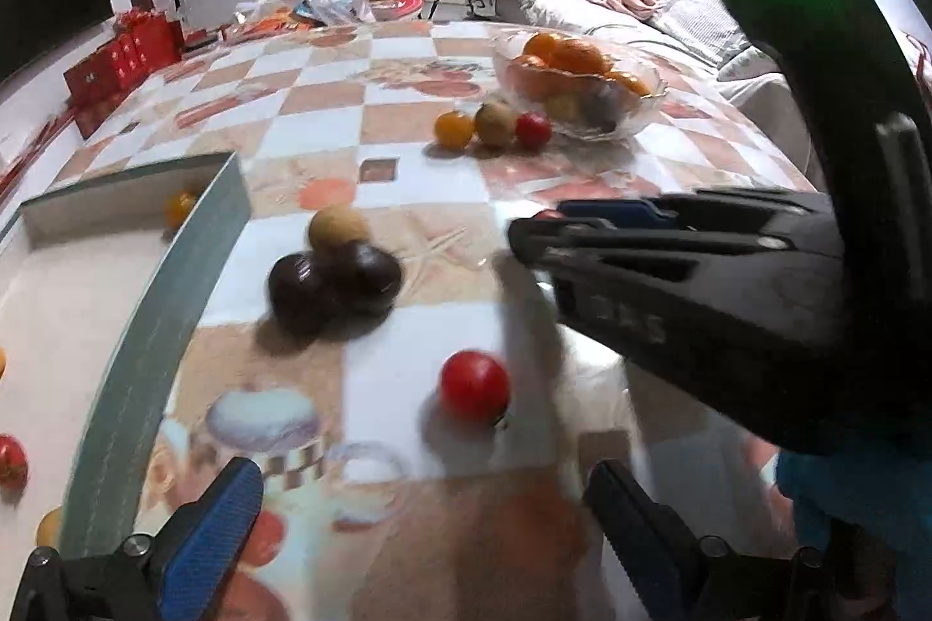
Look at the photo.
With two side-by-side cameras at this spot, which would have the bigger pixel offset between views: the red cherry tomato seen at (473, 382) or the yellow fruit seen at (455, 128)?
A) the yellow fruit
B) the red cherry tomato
B
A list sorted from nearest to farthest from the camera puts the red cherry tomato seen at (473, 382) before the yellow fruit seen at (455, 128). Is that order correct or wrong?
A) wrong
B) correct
B
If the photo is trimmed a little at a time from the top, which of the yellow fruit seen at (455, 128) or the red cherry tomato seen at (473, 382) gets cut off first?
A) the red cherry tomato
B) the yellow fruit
B
